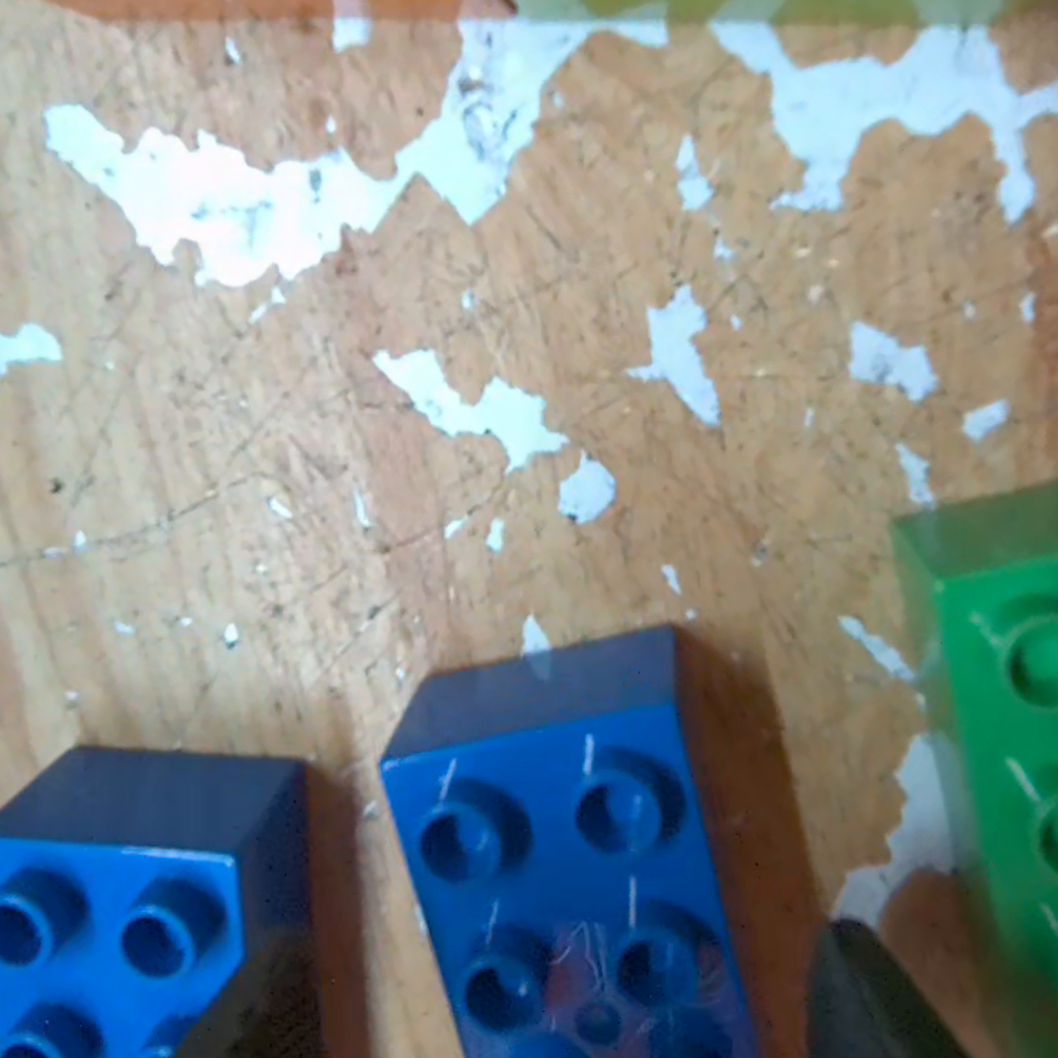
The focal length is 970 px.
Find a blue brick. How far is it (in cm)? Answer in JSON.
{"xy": [559, 828], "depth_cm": 9.8}
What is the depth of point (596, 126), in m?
0.104
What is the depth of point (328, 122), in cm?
10.8
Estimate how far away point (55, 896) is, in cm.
10.5
